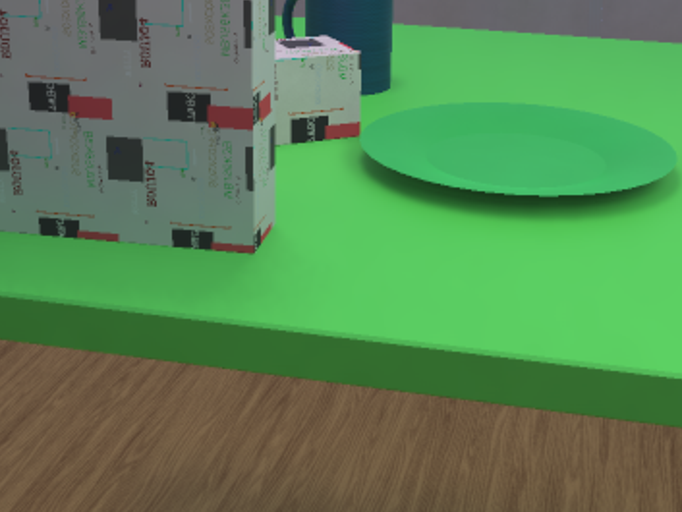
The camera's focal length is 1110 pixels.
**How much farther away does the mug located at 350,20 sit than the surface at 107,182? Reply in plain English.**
Behind the surface at 107,182, at a greater camera distance, sits the mug located at 350,20, by 32 centimeters.

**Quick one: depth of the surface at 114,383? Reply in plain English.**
The distance between the lens and the surface at 114,383 is 241 centimeters.

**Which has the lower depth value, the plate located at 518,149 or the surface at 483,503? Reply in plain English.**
Measured from the camera, the closer of the plate located at 518,149 and the surface at 483,503 is the plate located at 518,149.

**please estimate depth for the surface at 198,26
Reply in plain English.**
The surface at 198,26 has a depth from the camera of 62 centimeters.

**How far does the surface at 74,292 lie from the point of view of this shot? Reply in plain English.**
Along the camera's viewing axis, the surface at 74,292 is 62 centimeters out.

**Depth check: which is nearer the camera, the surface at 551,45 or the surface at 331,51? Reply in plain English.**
Between the surface at 331,51 and the surface at 551,45, the nearer to the camera turns out to be the surface at 331,51.

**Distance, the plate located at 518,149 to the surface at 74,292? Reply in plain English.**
The surface at 74,292 lies at a distance from the plate located at 518,149 of about 39 centimeters.

